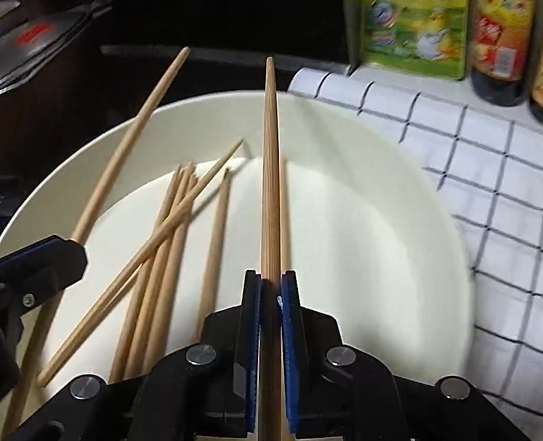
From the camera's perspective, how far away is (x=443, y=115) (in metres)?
0.291

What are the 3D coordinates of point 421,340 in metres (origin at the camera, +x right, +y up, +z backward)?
(0.080, -0.065, -0.178)

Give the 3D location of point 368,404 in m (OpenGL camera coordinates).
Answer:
(0.019, -0.036, -0.064)

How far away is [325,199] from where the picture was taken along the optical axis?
0.252 metres

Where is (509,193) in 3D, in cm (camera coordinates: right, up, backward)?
(19.4, 1.9, -25.1)

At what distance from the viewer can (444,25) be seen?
0.325 metres

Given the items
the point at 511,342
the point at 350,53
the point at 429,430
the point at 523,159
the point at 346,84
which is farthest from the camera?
the point at 350,53

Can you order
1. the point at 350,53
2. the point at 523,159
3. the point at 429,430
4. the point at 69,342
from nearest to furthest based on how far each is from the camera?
the point at 429,430
the point at 69,342
the point at 523,159
the point at 350,53

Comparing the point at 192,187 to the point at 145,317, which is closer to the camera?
the point at 145,317

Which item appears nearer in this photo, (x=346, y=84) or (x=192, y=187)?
(x=192, y=187)

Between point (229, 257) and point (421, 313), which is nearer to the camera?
point (421, 313)

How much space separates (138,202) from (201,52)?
324 millimetres

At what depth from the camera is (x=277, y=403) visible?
0.096m

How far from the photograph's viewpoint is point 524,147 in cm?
25.6

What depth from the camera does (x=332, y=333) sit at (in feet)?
0.303

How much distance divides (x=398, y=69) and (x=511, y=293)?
0.288 m

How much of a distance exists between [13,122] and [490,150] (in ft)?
1.345

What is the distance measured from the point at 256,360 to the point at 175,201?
20.8 cm

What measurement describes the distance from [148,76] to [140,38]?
0.123 metres

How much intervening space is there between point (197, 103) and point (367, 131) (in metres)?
0.131

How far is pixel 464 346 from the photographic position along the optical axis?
121 millimetres

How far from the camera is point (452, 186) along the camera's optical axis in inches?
10.56

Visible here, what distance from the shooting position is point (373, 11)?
1.183ft
